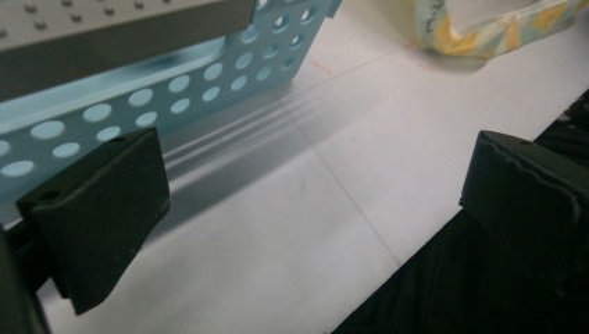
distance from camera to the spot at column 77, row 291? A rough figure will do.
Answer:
Along the camera's viewing axis, the spot at column 77, row 291 is 59 millimetres out.
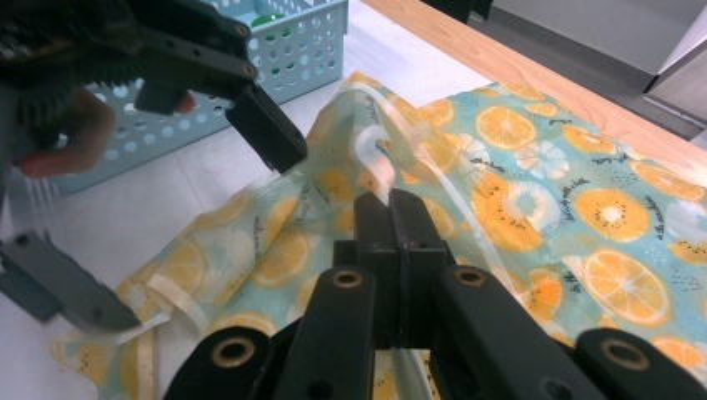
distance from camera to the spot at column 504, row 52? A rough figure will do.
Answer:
Along the camera's viewing axis, the spot at column 504, row 52 is 439 millimetres out.
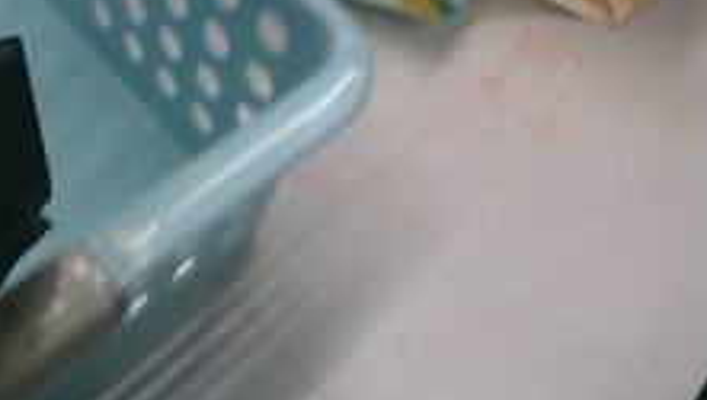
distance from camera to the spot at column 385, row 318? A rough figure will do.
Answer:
Along the camera's viewing axis, the spot at column 385, row 318 is 196 millimetres out.
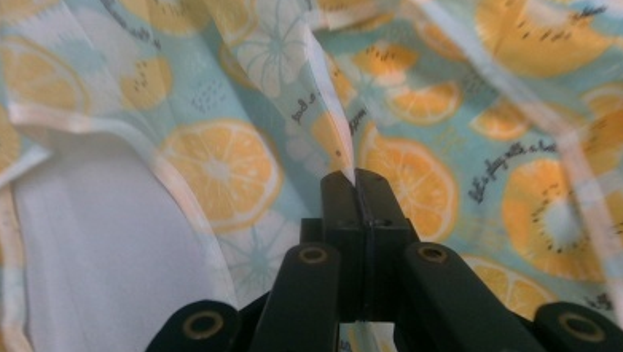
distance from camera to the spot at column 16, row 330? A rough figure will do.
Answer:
Along the camera's viewing axis, the spot at column 16, row 330 is 132 millimetres out.
